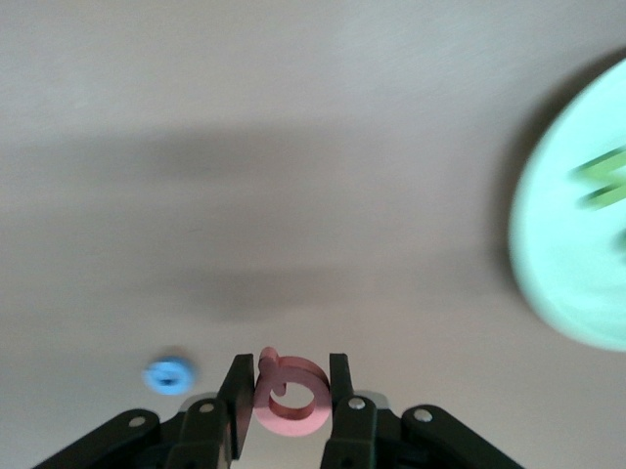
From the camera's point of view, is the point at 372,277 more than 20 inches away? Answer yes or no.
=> No.
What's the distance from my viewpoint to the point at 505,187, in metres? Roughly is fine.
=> 0.24
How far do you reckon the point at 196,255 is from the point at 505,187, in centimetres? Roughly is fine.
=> 21
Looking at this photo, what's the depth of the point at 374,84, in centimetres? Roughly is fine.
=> 23
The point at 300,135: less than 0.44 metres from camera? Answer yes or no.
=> Yes.
